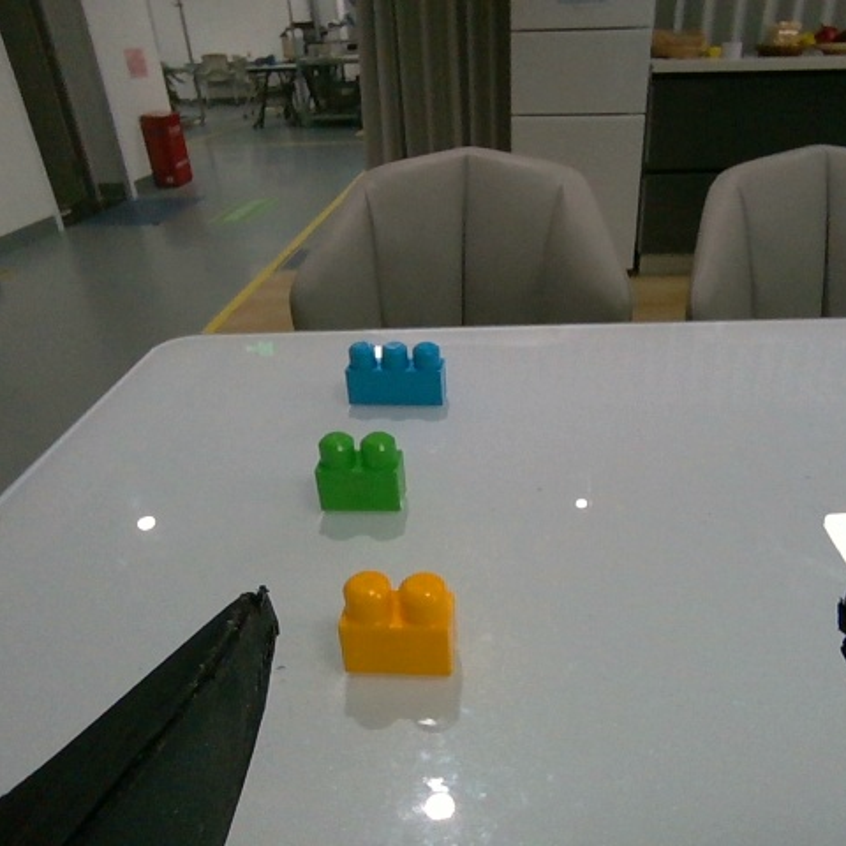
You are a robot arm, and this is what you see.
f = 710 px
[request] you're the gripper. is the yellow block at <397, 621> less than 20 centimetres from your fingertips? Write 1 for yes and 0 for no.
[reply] 0
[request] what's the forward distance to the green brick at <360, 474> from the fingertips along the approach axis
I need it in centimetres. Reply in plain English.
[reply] Projected onto the approach axis, the distance from the fingertips to the green brick at <360, 474> comes to 37 centimetres.
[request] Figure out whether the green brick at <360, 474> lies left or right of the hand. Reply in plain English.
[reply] The side of the gripper that the green brick at <360, 474> is on is the left.
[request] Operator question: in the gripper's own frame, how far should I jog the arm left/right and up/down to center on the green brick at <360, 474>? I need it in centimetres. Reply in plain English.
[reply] To line the gripper up with the green brick at <360, 474> in its own frame, it should move 10 centimetres left and 22 centimetres down.
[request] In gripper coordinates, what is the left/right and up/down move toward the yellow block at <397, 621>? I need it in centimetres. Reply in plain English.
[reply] The alignment correction needed for the yellow block at <397, 621> in the tool frame is 5 centimetres left and 22 centimetres down.
